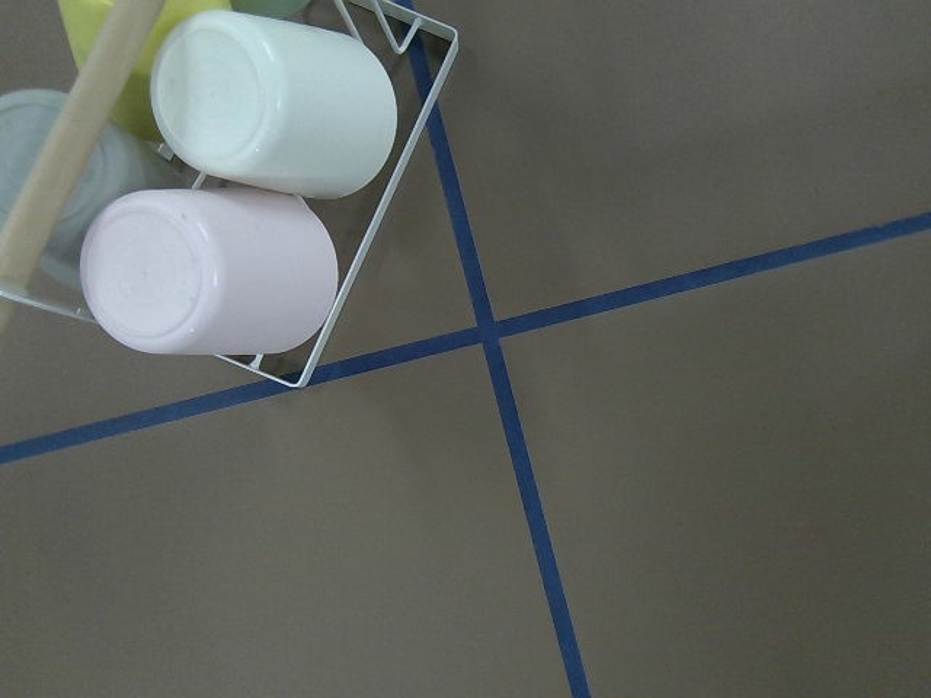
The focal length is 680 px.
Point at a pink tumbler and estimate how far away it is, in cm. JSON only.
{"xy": [207, 271], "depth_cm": 23.4}
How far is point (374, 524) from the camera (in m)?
0.39
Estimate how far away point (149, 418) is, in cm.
39.3
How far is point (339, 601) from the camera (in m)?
0.38
